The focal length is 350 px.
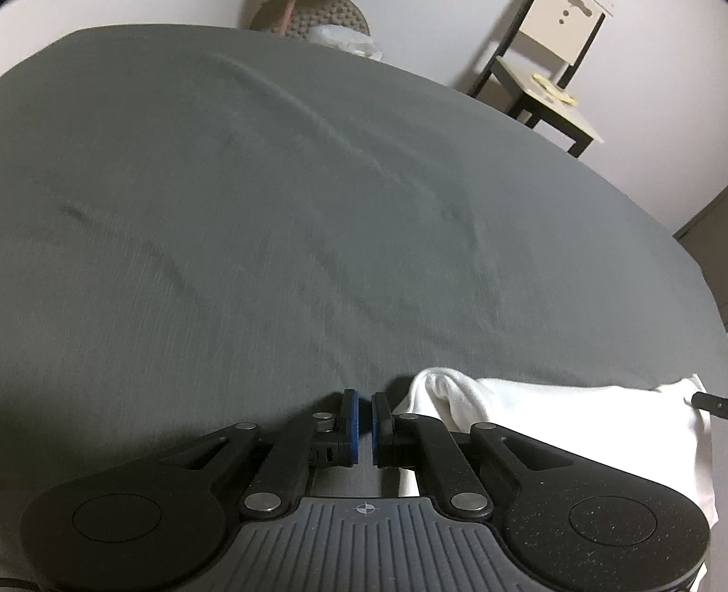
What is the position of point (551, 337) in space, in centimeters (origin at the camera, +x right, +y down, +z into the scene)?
(12.9, 2.8, 21.9)

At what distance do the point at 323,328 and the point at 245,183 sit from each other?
98 millimetres

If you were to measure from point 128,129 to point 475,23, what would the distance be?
149.5 cm

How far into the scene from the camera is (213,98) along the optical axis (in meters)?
0.22

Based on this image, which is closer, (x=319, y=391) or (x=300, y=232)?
(x=319, y=391)

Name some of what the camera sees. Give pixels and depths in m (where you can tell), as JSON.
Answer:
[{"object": "grey sheet", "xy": [271, 201], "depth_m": 0.189}, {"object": "garment", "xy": [530, 404], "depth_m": 0.163}, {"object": "chair", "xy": [561, 26]}]

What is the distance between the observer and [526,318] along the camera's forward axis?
0.22 metres

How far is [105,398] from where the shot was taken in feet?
0.36

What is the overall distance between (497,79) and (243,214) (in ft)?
4.68

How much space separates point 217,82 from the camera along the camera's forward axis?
23.5cm

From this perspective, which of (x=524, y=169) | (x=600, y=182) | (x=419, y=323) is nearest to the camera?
(x=419, y=323)

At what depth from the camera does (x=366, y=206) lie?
213mm

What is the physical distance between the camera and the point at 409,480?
125mm

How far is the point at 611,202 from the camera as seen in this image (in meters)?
0.44

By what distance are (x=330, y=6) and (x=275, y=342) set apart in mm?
1380

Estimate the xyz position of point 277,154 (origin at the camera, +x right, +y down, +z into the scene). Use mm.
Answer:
(-55, -91, 211)

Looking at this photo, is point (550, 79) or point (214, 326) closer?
point (214, 326)

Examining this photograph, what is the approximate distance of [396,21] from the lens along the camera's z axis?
111.1cm
